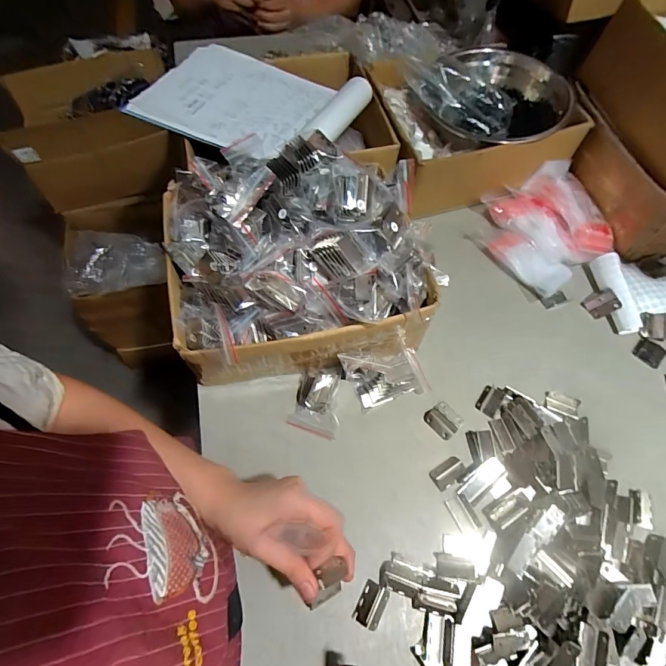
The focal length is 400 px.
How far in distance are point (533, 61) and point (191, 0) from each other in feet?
3.757

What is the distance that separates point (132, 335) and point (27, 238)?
113.2 cm

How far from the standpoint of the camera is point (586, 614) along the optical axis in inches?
16.10

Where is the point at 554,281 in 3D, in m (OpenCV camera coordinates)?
(0.346, -0.080, 0.622)

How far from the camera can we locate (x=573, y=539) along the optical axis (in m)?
0.436

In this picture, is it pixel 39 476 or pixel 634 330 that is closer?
pixel 39 476

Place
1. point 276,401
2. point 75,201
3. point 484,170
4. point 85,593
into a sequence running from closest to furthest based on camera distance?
1. point 85,593
2. point 276,401
3. point 484,170
4. point 75,201

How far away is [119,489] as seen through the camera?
284 millimetres

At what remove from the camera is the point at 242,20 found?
1170 mm

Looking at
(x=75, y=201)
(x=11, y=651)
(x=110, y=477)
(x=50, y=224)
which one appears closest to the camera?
(x=11, y=651)

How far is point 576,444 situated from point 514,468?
3.46 inches

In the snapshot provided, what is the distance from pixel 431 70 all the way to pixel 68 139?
103.9 cm

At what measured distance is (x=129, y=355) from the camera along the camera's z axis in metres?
1.326

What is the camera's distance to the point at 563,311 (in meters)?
0.605

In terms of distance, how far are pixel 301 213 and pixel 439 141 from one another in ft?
1.219

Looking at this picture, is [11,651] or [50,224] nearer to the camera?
[11,651]

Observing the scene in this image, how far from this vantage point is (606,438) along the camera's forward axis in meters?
0.512

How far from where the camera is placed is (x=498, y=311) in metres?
0.607

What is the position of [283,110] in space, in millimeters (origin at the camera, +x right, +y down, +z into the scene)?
(-77, -350, 626)

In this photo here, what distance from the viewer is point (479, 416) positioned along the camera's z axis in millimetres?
528

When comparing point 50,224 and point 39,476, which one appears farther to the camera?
point 50,224

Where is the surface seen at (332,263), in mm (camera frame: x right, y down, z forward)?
(0, -73, 420)

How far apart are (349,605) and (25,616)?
318 mm
